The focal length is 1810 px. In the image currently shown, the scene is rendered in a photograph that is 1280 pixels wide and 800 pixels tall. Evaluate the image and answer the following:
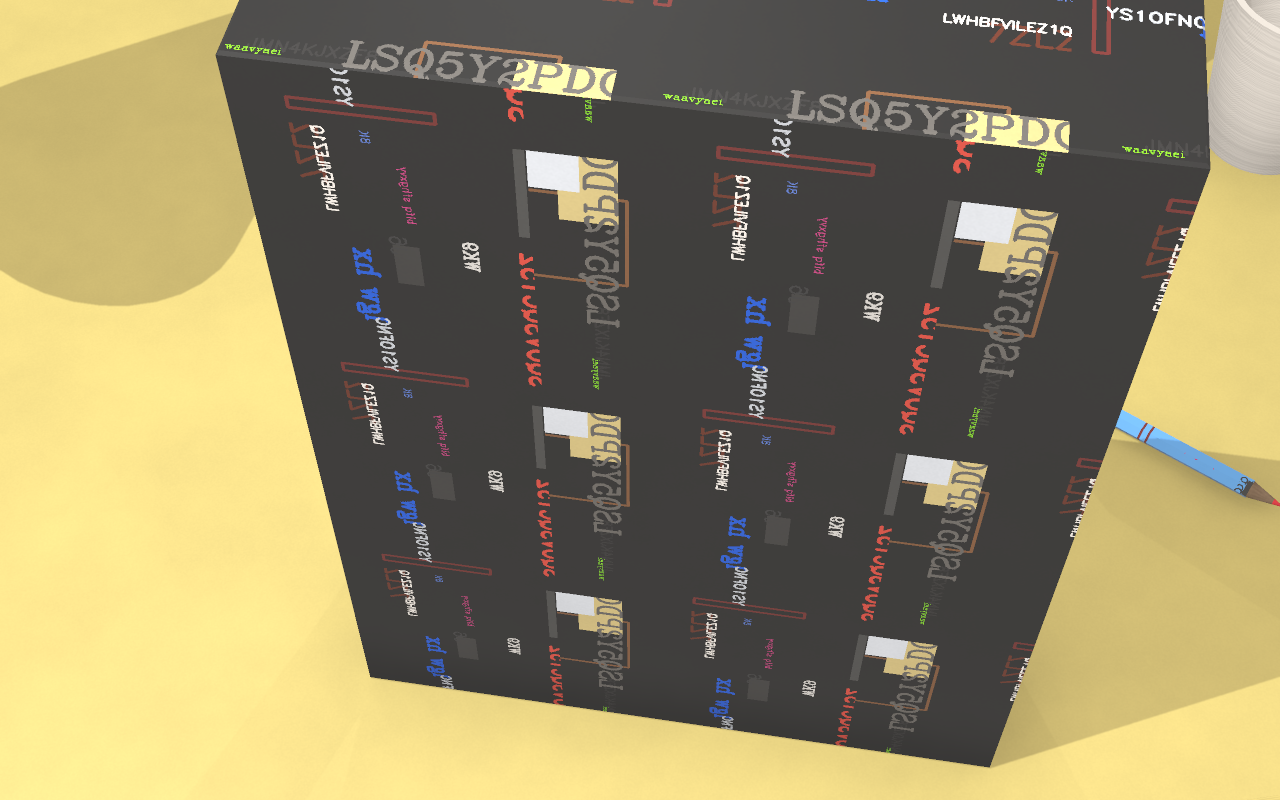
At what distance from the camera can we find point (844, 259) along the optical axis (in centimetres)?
41.5

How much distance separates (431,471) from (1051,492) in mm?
172

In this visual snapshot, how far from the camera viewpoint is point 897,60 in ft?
1.290

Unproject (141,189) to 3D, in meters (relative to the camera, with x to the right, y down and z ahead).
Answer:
(-0.210, -0.089, 0.764)

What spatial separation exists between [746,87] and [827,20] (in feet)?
0.093

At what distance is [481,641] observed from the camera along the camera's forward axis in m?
0.593

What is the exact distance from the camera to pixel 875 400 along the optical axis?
456 millimetres

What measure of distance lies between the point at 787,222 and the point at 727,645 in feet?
0.653

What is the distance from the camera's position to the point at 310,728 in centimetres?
61.6

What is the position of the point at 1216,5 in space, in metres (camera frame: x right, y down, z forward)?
(0.266, -0.182, 0.834)

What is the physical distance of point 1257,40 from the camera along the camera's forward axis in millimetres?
713

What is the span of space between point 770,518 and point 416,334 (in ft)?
0.376

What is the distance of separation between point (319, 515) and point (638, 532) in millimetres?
186

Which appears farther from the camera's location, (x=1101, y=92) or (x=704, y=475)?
(x=704, y=475)

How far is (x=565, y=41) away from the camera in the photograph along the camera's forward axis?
396 mm

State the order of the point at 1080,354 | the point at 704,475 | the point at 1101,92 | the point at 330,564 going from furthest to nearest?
the point at 330,564
the point at 704,475
the point at 1080,354
the point at 1101,92

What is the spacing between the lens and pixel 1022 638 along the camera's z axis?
1.763 feet

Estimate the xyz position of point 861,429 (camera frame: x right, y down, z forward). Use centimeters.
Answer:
(5.7, 0.8, 46.7)

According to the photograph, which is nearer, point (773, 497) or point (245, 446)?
point (773, 497)

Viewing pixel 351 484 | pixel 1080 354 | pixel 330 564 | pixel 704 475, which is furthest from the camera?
pixel 330 564

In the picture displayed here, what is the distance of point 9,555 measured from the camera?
0.657 m

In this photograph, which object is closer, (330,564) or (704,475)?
(704,475)

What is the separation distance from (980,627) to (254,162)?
0.254 m
